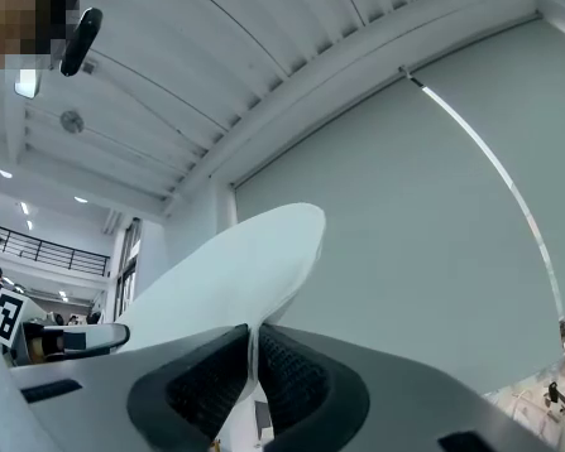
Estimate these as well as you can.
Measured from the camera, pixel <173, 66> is 1.01m away.
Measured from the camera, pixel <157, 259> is 1.99m away.
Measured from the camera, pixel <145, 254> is 2.32m away.
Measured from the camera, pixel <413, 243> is 0.81m away.
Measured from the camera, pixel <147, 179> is 1.82m away.
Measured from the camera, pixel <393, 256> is 0.84m away.
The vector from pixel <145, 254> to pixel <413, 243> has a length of 2.99m.
